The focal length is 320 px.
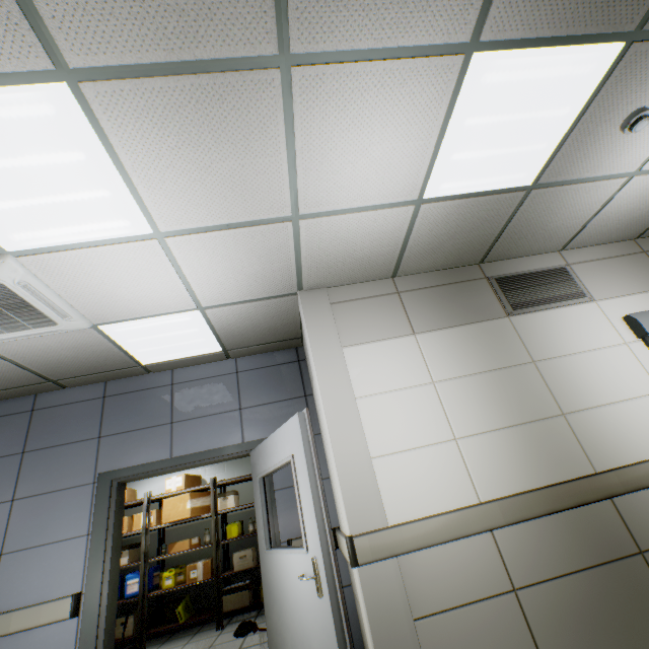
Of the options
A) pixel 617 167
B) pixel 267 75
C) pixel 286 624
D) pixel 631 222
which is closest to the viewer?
pixel 267 75

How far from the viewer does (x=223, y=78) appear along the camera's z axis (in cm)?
161

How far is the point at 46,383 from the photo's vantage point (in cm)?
386

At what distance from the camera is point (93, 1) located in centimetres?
130

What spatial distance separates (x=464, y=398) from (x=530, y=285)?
61.6 inches

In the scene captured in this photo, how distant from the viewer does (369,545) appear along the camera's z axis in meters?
2.26

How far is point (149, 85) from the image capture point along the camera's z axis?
1.58 meters

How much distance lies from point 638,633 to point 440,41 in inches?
149

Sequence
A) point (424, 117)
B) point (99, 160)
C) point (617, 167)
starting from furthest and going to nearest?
point (617, 167) → point (424, 117) → point (99, 160)

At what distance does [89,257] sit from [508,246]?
12.5 ft

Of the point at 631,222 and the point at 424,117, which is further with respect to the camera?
the point at 631,222

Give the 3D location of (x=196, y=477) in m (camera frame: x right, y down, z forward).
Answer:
(-2.64, 3.14, 6.68)

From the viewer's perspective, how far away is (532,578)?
2238 millimetres

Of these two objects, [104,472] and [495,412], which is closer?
[495,412]

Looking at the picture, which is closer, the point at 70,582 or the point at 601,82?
the point at 601,82

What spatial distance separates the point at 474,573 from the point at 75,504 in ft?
12.7

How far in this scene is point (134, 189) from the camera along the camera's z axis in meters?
2.02

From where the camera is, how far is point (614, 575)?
226 cm

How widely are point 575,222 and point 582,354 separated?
134 centimetres

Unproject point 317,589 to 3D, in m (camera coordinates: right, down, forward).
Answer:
(-0.04, 1.74, 2.13)

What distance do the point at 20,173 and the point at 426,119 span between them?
237cm

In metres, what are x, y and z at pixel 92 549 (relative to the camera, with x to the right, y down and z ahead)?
(-2.32, 2.25, 3.25)

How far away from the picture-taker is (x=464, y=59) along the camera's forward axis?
1.78m
